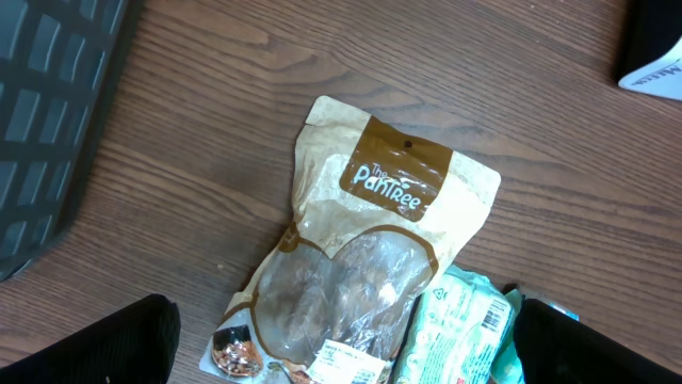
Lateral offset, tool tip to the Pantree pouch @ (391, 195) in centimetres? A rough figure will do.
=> 4 cm right
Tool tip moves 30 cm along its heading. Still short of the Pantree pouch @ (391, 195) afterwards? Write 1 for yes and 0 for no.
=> 0
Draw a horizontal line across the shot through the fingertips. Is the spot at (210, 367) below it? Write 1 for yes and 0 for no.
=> 1
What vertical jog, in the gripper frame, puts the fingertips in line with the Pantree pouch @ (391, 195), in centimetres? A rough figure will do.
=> 4 cm down
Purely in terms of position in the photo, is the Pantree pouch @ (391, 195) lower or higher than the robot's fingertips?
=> higher
